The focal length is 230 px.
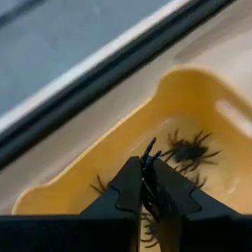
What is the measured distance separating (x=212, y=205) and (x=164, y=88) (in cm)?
10.2

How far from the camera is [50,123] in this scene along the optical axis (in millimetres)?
185

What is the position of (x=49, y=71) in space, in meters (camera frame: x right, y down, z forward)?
(-0.311, -0.223, 0.919)

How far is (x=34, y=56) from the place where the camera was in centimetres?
94.4

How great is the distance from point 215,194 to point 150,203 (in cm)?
10.0

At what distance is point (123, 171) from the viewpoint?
88mm

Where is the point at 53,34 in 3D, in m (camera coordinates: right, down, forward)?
(-0.314, -0.394, 0.970)

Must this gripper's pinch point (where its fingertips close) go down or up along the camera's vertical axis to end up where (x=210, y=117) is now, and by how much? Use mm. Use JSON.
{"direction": "up", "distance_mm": 26}

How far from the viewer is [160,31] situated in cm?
20.4

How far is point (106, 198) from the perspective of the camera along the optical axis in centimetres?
6.6

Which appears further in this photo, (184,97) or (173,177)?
(184,97)

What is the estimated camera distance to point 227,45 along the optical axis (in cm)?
21.4

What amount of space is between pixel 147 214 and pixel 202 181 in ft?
0.16

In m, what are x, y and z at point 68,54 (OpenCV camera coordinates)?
(-0.239, -0.293, 0.935)

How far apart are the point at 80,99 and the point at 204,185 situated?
0.12 m

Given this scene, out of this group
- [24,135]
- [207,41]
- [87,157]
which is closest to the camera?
[87,157]

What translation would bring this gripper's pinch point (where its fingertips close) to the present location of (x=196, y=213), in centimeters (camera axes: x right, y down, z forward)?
(0.8, 0.2, -5.1)

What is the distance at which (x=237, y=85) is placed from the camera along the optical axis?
202 mm

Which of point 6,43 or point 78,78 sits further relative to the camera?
point 6,43

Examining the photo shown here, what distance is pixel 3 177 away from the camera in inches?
7.27

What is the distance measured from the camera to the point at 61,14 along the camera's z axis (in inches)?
39.20

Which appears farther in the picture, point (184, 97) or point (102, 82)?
point (102, 82)

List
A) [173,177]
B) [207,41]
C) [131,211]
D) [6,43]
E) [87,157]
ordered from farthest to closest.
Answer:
[6,43] → [207,41] → [87,157] → [173,177] → [131,211]

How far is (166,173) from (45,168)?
0.13 meters

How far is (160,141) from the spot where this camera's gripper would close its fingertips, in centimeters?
7.7

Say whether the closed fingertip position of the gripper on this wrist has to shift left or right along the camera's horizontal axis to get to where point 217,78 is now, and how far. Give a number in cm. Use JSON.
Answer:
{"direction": "right", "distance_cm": 4.6}

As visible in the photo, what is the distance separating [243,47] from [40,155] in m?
0.21
